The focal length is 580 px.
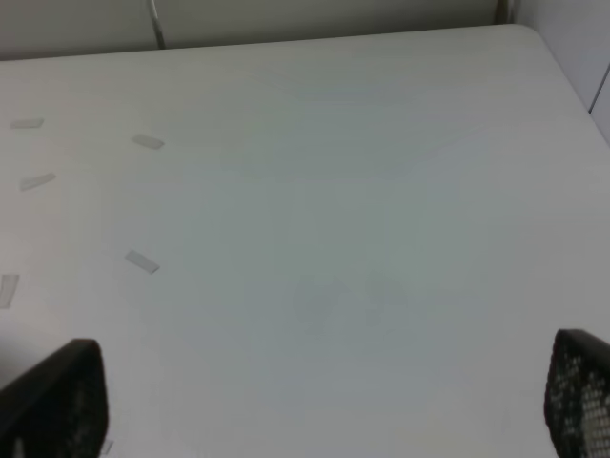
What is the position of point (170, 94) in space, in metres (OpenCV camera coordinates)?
(-0.135, -0.133, 0.575)

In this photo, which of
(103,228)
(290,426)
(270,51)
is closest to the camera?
(290,426)

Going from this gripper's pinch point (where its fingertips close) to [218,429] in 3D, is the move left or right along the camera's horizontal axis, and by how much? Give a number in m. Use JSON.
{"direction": "left", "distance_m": 0.055}

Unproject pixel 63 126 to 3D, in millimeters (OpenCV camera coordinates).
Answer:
(-228, -97, 548)

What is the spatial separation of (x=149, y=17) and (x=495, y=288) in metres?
0.462

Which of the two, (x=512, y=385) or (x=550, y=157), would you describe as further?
(x=550, y=157)

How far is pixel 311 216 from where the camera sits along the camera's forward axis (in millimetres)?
457

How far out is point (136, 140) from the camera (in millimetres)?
524

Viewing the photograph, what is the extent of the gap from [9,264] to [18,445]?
38.8cm

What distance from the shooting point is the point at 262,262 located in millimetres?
427

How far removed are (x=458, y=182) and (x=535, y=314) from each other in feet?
0.438

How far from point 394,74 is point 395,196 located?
167mm

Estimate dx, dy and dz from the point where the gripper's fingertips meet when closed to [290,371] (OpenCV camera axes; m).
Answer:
(-0.013, 0.061, 0.252)

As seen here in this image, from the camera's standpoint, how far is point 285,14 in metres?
0.638

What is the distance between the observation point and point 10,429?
0.091m

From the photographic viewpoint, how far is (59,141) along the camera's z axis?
0.533 meters

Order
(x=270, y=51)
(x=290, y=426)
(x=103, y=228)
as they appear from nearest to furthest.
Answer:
(x=290, y=426)
(x=103, y=228)
(x=270, y=51)

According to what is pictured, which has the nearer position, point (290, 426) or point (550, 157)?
point (290, 426)

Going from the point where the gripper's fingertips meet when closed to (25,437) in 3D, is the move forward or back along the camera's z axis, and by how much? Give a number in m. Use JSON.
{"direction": "back", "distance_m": 0.026}

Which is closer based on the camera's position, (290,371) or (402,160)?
(290,371)

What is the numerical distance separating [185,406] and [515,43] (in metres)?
0.485

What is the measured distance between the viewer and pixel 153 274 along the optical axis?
0.419 meters

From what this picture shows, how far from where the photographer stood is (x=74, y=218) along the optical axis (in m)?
0.473

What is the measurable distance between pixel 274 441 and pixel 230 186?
0.213 m

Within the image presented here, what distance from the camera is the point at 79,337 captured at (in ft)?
1.278

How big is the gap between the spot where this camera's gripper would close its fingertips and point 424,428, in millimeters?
241

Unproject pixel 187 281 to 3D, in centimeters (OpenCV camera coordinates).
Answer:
(-8.5, 3.7, 41.4)
